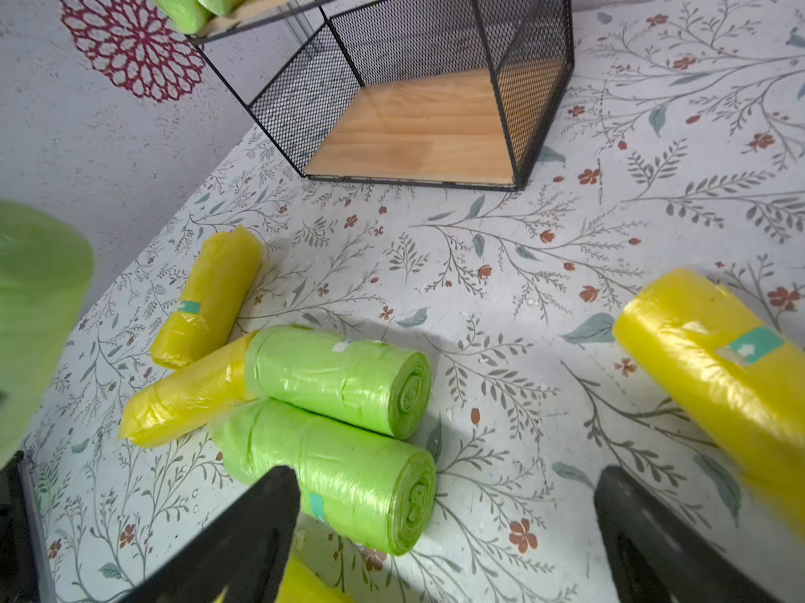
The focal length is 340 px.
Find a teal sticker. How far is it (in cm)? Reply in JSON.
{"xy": [759, 342], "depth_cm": 13.9}
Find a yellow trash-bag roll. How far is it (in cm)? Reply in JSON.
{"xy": [196, 329], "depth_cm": 30.8}
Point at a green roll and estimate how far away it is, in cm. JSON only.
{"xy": [367, 476], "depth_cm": 17.2}
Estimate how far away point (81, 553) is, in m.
0.284
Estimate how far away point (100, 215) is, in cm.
55.2
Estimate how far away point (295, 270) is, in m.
0.361
